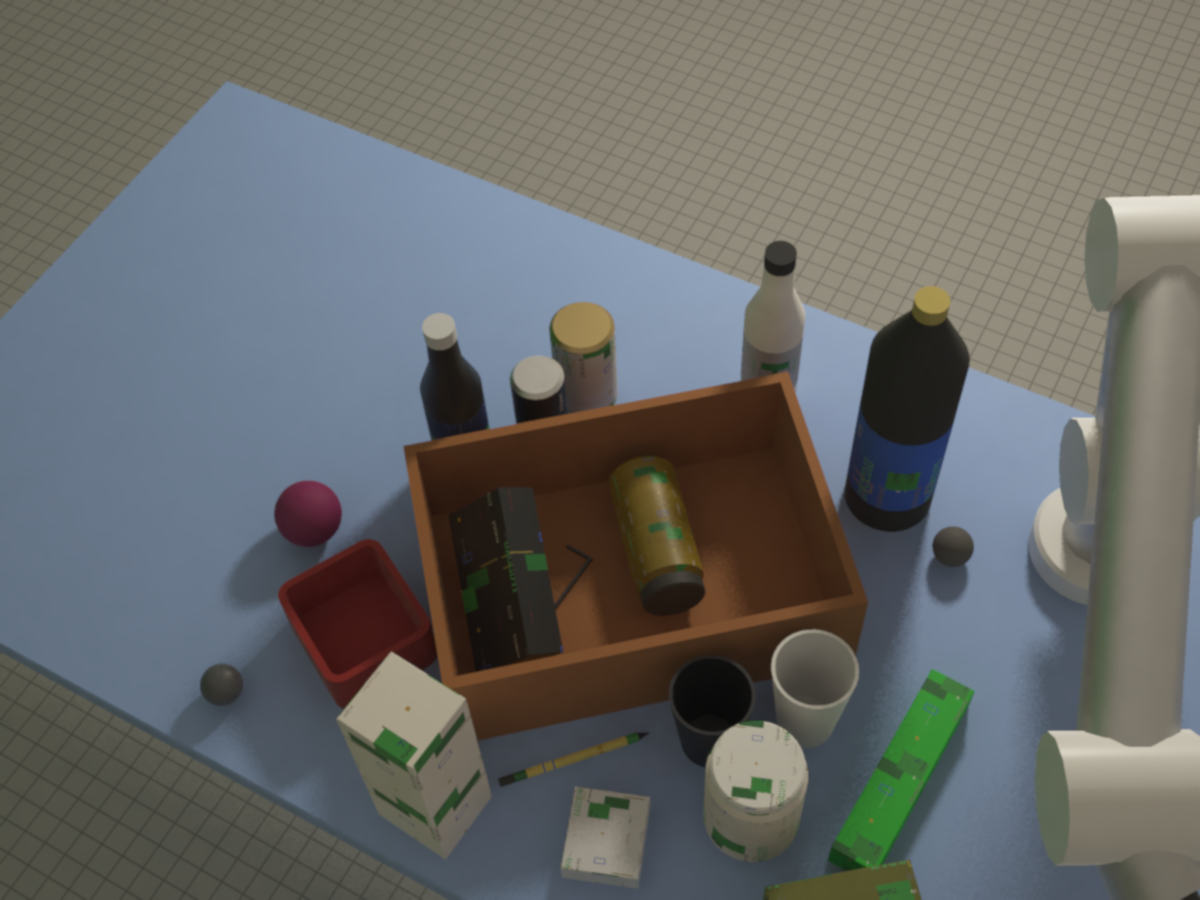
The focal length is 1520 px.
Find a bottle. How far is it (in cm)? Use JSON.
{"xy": [906, 415], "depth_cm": 134.8}
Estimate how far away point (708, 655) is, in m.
1.335
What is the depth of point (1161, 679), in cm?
110.9
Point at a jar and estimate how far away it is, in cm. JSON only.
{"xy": [657, 535], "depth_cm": 144.2}
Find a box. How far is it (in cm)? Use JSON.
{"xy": [417, 754], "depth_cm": 117.4}
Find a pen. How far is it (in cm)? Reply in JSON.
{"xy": [571, 758], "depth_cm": 138.6}
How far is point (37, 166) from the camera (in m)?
2.878
